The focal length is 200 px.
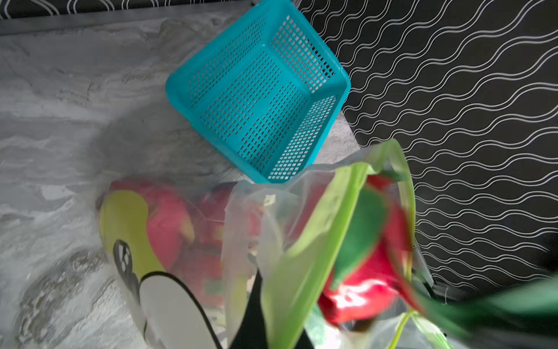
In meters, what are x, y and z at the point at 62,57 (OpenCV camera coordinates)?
(-0.335, -0.160, 0.305)

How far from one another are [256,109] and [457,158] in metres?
0.51

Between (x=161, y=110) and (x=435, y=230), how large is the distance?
2.616ft

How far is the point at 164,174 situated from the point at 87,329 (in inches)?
8.64

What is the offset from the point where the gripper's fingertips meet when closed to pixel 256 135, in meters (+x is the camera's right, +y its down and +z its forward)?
(-0.044, -0.118, 0.353)

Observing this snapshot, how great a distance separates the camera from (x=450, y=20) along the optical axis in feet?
1.32

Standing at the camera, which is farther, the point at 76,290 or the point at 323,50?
the point at 323,50

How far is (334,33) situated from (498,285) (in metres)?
0.81

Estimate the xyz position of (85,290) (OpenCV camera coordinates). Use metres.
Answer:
(-0.267, 0.163, 0.272)

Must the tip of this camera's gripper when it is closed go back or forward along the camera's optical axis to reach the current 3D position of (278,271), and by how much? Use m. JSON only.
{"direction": "back", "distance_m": 0.018}

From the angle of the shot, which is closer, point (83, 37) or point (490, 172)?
point (83, 37)

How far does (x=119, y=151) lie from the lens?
319mm

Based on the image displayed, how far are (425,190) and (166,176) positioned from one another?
2.222ft

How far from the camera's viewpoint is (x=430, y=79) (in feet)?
1.52

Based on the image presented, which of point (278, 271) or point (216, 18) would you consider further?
point (216, 18)

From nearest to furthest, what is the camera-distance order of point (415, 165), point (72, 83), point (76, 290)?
point (76, 290), point (72, 83), point (415, 165)

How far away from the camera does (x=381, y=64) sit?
1.737 feet

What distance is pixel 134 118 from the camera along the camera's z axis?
0.34m

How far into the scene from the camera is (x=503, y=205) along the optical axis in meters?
0.46

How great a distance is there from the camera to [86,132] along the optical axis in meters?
0.30

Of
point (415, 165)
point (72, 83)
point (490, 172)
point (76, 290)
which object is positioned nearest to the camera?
point (76, 290)

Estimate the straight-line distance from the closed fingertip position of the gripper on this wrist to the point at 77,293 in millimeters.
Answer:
343

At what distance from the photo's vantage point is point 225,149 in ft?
0.99

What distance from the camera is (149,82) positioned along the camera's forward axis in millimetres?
359

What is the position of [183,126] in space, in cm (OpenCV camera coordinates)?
(-17.7, -7.3, 37.5)

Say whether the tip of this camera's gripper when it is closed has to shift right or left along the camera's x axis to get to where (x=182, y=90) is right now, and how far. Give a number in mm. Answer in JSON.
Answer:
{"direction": "left", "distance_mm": 147}

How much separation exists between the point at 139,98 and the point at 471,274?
37.21 inches
